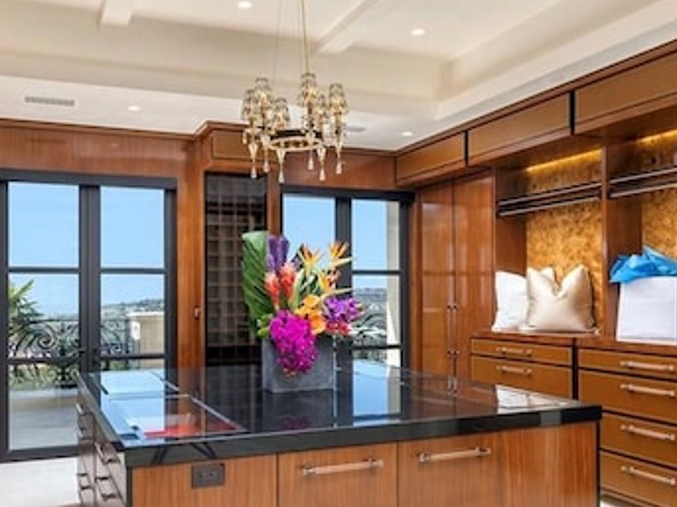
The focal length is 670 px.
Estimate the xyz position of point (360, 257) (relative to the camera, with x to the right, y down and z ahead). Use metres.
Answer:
(0.19, 0.05, 6.61)

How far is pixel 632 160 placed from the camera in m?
4.90

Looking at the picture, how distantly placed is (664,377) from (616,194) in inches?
53.6

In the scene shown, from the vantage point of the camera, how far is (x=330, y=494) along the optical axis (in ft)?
7.70

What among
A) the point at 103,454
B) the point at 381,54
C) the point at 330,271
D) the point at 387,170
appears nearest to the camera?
the point at 103,454

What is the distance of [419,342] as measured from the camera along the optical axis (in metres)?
6.66

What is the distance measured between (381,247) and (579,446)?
13.3ft

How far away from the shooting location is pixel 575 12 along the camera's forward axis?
4419 millimetres

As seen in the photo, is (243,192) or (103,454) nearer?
(103,454)

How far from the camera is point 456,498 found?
2.57 metres

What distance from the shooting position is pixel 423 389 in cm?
318

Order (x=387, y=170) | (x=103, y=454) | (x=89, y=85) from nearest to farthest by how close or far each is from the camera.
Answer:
(x=103, y=454), (x=89, y=85), (x=387, y=170)

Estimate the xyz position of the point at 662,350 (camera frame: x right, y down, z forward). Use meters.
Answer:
(1.78, 0.55, 3.88)

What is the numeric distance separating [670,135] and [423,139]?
2.10 meters

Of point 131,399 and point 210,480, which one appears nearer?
point 210,480

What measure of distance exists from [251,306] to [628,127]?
2800mm

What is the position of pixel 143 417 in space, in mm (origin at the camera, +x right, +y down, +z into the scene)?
(-756, 633, 2475)

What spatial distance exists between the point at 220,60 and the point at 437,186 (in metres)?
2.59

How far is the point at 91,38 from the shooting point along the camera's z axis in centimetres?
439

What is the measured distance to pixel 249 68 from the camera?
16.1ft

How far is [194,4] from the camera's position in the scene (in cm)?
434

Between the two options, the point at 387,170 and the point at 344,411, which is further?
the point at 387,170

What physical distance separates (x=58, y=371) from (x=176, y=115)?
92.5 inches
